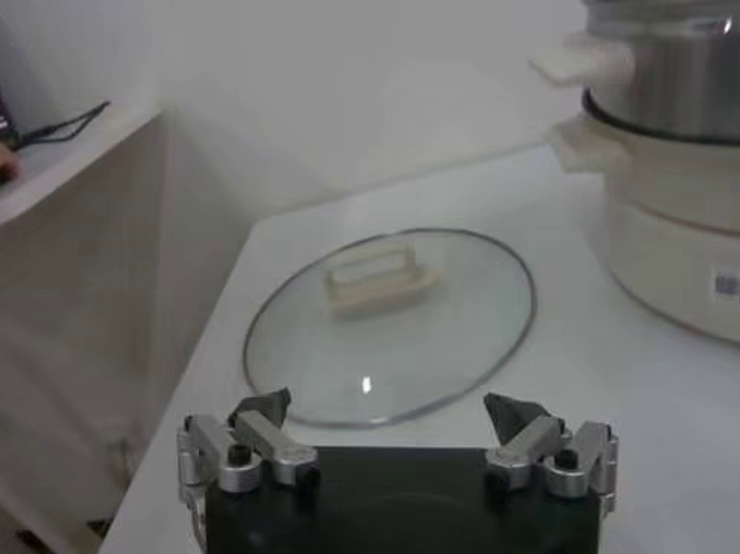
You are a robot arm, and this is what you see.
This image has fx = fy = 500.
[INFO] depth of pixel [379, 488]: 14.1 cm
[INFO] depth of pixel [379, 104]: 66.2 cm
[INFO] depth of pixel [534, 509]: 13.3 cm
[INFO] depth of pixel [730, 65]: 24.0 cm
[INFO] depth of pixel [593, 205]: 52.0 cm
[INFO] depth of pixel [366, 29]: 61.3 cm
